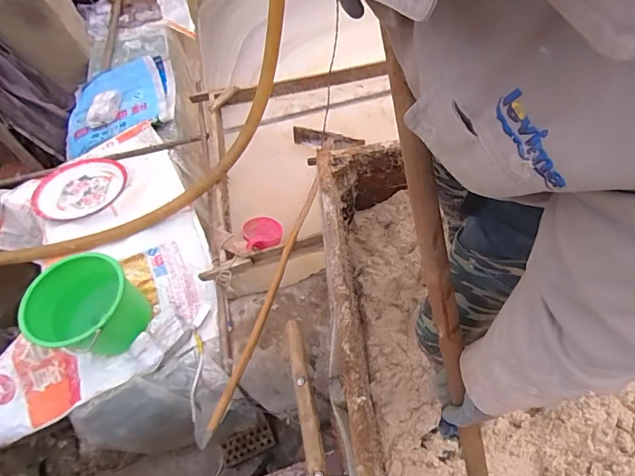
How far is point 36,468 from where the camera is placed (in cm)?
233.9

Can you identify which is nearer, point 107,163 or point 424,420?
point 424,420

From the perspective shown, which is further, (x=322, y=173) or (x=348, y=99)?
(x=348, y=99)

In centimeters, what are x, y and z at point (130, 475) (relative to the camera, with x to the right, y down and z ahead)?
(-87.1, 113.5, 221.5)

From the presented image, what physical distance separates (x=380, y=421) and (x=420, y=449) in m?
0.118

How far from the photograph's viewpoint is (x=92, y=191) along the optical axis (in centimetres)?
209.9

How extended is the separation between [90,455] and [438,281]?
2386mm

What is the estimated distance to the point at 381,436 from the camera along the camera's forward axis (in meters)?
1.008

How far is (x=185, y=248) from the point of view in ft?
6.096

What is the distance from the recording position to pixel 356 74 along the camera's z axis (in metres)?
2.292

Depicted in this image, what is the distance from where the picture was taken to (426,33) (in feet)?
0.783

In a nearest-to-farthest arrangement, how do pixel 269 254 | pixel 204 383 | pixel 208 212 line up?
pixel 204 383 < pixel 269 254 < pixel 208 212

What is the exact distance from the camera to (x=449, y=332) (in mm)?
572

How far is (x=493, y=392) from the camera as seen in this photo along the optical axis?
0.497 meters

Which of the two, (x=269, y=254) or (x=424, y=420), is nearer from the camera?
(x=424, y=420)

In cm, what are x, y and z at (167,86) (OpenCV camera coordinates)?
(-79.6, -83.4, 244.6)

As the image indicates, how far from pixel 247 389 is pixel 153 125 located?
143.1 cm

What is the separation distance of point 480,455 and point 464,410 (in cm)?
13.6

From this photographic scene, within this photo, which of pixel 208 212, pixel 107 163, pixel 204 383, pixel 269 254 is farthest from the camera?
pixel 107 163

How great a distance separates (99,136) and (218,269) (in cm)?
116.0

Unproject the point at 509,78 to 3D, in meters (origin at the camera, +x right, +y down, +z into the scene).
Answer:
(0.093, -0.077, 0.189)

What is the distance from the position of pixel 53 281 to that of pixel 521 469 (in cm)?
155.5

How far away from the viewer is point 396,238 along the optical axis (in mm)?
1304
